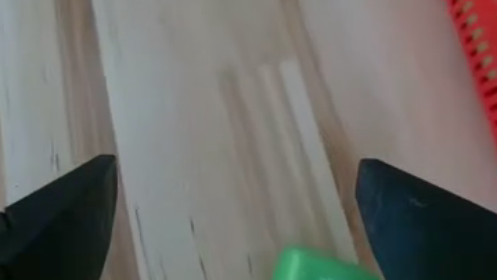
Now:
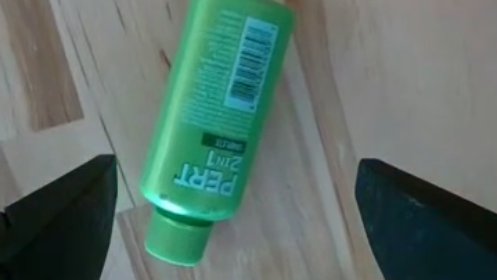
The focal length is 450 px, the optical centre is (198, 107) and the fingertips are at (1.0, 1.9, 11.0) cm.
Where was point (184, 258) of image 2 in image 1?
out of view
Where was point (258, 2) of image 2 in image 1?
[345, 267]
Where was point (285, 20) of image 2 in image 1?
out of view
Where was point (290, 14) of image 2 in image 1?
out of view
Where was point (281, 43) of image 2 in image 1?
out of view
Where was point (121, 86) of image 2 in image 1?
out of view
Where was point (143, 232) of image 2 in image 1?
out of view
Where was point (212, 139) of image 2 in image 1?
out of view
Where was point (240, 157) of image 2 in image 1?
out of view
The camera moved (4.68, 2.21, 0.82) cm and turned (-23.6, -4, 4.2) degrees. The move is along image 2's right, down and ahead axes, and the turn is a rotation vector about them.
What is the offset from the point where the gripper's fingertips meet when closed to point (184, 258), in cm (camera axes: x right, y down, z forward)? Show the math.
Match in image 1: out of view, so can't triangulate
Depth by eye ≈ 16.2 cm
Right of the camera = (x - centre x) * depth / focal length = (184 - 198) * 16.2 / 450 = -0.5 cm
Down from the camera = (y - centre y) * depth / focal length = (258 - 107) * 16.2 / 450 = 5.4 cm
From the fingertips = (right, down, depth) - fingertips = (-0.5, 5.4, 16.2) - (1.0, 1.9, 11.0) = (-1.5, 3.5, 5.2) cm
Would closing now pinch that exact spot? no
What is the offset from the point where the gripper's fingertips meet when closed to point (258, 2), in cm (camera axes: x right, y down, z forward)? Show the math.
Match in image 1: (345, 267)
Lens distortion: small
Without the rotation = (345, 267) rotated by (23.6, 4, -4.2) degrees = (377, 65)
Disparity in x = 377 - 258 = 119 px
Pixels from centre = 377 - 198 = 179 px
Depth = (focal length * move right - pixels from centre * move ahead) / disparity = (450 * 4.68 - 179 * 0.82) / 119 = (2106 - 146.78) / 119 = 1959.22 / 119 = 16.5 cm
Right of the camera = (x - centre x) * depth / focal length = (258 - 198) * 16.5 / 450 = 2.2 cm
Down from the camera = (y - centre y) * depth / focal length = (2 - 107) * 16.5 / 450 = -3.9 cm
From the fingertips = (right, down, depth) - fingertips = (2.2, -3.9, 16.5) - (1.0, 1.9, 11.0) = (1.2, -5.8, 5.5) cm
Would closing now pinch that exact spot? no
